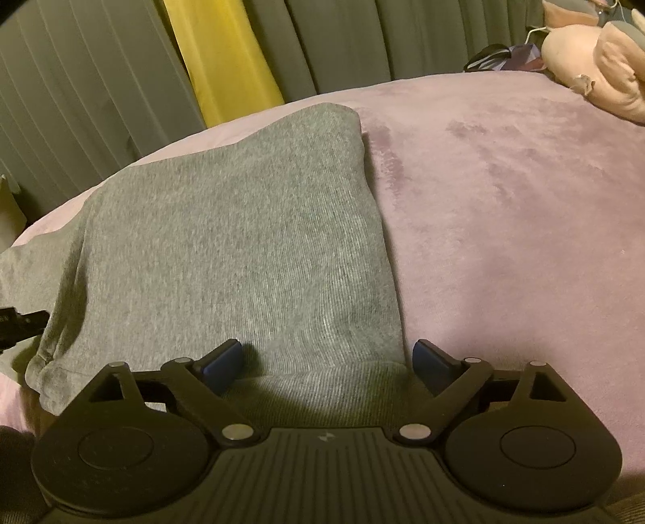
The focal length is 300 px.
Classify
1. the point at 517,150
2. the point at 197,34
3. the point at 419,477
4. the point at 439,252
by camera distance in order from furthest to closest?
the point at 197,34 → the point at 517,150 → the point at 439,252 → the point at 419,477

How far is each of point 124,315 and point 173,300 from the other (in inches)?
2.06

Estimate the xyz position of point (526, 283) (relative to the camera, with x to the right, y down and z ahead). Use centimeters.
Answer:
(12.4, 0.9, 15.1)

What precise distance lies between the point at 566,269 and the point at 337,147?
0.18 m

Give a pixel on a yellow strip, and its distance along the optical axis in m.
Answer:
[218,61], 0.741 m

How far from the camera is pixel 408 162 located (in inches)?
8.89

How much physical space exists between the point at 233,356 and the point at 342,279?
6.8 cm

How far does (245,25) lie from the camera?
2.153 ft

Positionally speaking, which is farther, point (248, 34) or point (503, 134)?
point (248, 34)

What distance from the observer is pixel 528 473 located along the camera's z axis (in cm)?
3.5

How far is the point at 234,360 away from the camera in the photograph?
0.12 meters

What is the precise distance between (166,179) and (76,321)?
0.15 metres

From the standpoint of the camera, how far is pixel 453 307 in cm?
15.6

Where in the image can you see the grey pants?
(242, 242)

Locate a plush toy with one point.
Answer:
[597,77]

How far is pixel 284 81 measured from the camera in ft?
2.83

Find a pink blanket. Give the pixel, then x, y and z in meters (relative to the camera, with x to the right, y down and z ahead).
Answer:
[504, 210], at (0.130, -0.042, 0.182)

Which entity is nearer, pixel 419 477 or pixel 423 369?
pixel 419 477

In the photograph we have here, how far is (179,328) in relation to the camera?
169 millimetres

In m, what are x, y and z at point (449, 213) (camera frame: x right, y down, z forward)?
(0.087, -0.038, 0.191)

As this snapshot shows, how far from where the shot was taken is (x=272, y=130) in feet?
0.72
